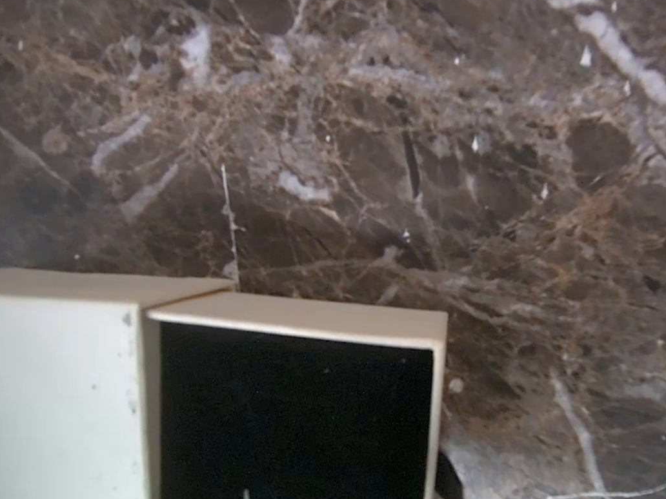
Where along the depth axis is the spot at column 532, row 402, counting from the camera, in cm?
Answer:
Looks like 11.1 centimeters.
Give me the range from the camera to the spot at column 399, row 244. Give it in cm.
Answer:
Somewhere near 12.2 centimeters.
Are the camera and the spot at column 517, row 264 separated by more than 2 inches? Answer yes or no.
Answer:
Yes.
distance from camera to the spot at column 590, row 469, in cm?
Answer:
It's roughly 10.6 centimeters from the lens.
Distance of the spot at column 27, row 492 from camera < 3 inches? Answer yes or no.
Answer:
No.
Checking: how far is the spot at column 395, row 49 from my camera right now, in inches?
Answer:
Looks like 4.7 inches.
